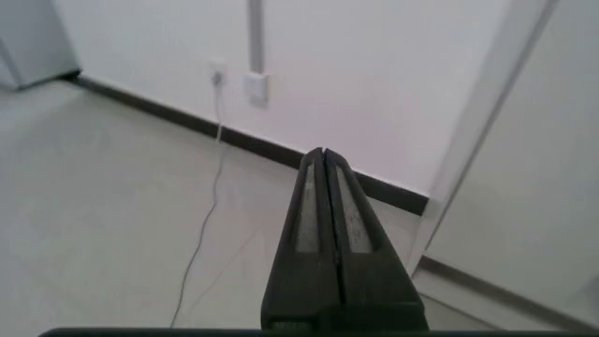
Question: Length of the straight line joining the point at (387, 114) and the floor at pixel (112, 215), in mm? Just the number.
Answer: 728

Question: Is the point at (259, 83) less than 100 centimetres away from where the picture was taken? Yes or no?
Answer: yes

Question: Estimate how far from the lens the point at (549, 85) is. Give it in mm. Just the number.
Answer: 334

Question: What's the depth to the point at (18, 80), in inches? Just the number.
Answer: 43.3

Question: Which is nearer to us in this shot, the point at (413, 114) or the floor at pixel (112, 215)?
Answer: point at (413, 114)

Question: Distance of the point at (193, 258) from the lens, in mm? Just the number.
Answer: 693

